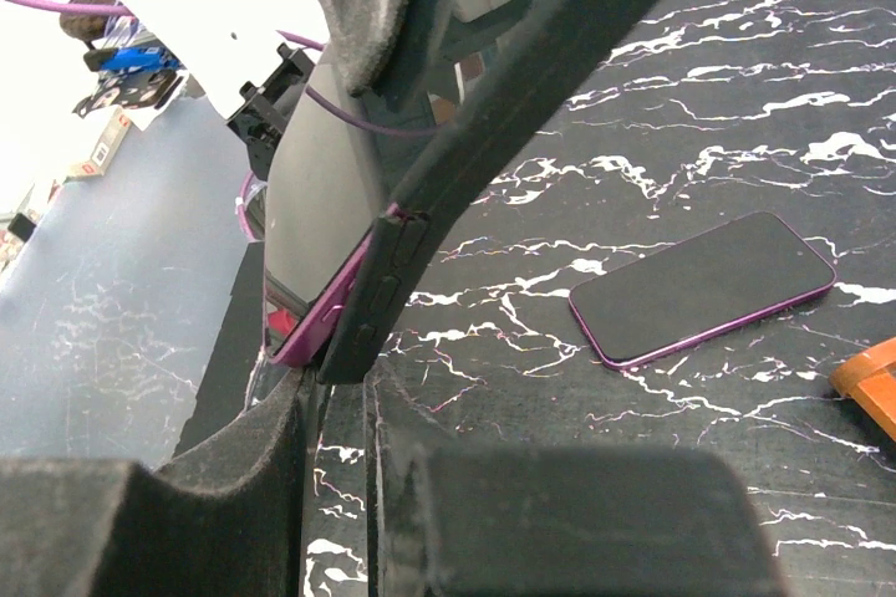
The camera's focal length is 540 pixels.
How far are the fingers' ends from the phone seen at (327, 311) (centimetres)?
4.9
